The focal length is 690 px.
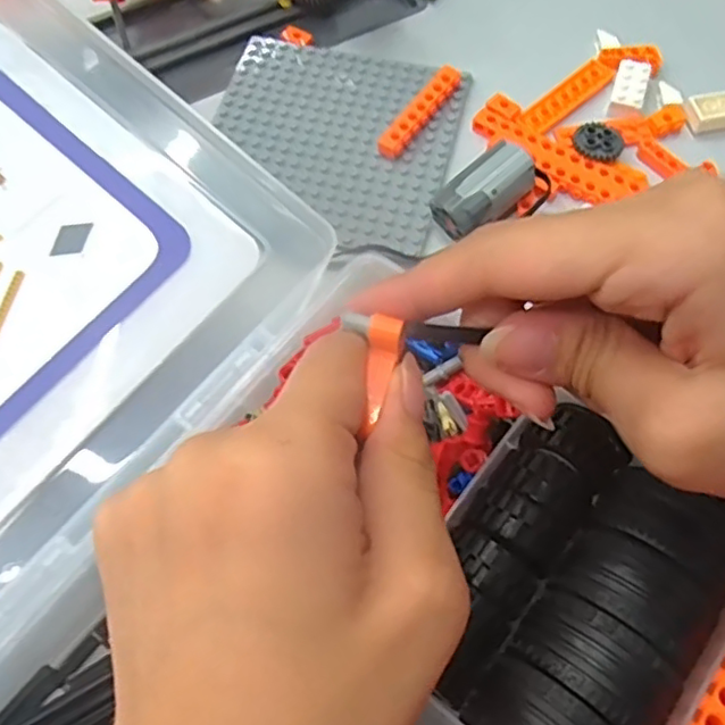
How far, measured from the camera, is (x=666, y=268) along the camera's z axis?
0.138 meters

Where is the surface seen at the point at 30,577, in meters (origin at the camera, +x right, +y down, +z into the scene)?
(-0.098, 0.063, 0.202)

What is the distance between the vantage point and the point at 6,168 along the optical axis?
240 millimetres

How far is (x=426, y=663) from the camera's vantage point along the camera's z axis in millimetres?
140

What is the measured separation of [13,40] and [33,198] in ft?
0.211

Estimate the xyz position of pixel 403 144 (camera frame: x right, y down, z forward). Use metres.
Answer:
(0.021, -0.111, 0.350)

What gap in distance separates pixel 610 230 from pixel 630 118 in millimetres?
250

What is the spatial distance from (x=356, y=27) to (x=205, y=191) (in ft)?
0.745

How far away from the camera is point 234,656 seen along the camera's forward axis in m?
0.134

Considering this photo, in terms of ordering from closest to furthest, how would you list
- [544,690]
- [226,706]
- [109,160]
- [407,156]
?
1. [226,706]
2. [544,690]
3. [109,160]
4. [407,156]

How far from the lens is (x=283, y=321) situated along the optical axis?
0.237 metres

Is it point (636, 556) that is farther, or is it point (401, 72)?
point (401, 72)

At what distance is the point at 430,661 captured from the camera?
140 millimetres

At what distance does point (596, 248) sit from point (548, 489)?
0.087 meters

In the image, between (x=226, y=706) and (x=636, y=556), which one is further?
(x=636, y=556)

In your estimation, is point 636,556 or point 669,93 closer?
point 636,556

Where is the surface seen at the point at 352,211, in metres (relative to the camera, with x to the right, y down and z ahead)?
(-0.005, -0.074, 0.339)

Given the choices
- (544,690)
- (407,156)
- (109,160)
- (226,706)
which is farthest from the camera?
(407,156)

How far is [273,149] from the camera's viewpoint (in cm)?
35.8

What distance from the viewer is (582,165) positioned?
13.46 inches

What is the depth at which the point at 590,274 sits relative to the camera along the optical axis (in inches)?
5.82

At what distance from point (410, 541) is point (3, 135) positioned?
8.07 inches
